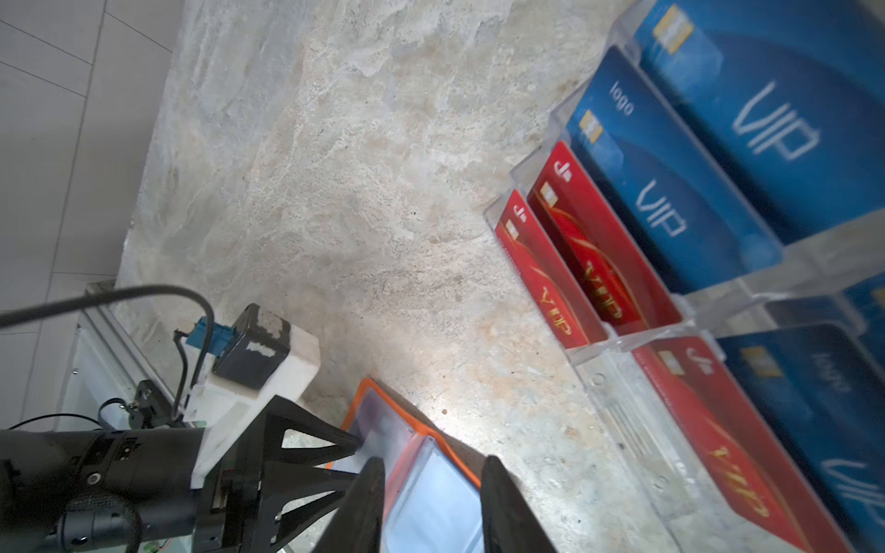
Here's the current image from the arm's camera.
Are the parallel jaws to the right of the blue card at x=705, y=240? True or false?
false
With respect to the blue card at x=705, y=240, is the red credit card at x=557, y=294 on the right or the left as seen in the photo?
left
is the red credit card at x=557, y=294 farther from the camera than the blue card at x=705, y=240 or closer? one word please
farther
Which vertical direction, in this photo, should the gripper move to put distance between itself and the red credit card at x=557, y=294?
down
